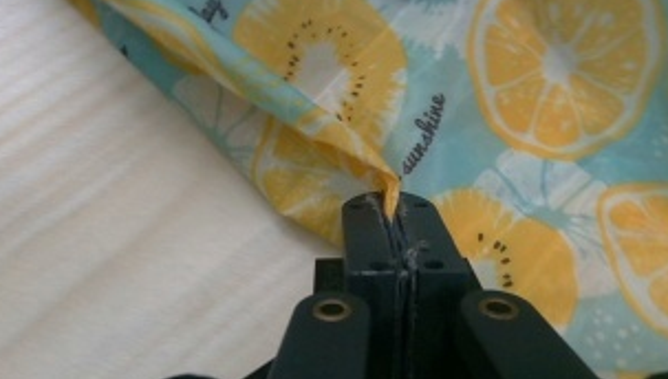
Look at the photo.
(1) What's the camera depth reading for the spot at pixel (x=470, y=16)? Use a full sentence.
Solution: The camera depth at the spot at pixel (x=470, y=16) is 161 millimeters.
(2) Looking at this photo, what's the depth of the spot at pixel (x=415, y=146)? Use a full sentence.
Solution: Relative to the camera, the spot at pixel (x=415, y=146) sits at a depth of 137 millimeters.
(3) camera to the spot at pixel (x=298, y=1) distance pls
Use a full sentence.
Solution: From the lens, the spot at pixel (x=298, y=1) is about 144 millimeters away.
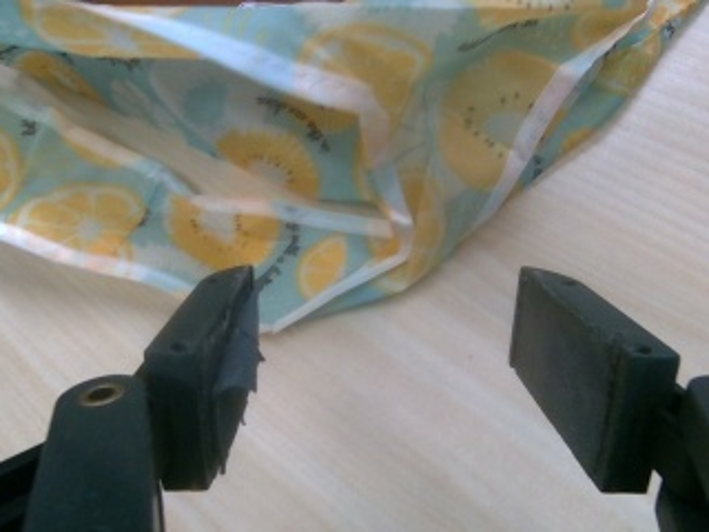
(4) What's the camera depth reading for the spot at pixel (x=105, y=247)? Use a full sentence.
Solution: The camera depth at the spot at pixel (x=105, y=247) is 179 millimeters.
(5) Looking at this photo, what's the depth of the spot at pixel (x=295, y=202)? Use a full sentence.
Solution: Relative to the camera, the spot at pixel (x=295, y=202) sits at a depth of 198 millimeters.
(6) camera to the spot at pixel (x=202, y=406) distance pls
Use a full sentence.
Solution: From the lens, the spot at pixel (x=202, y=406) is about 67 millimeters away.
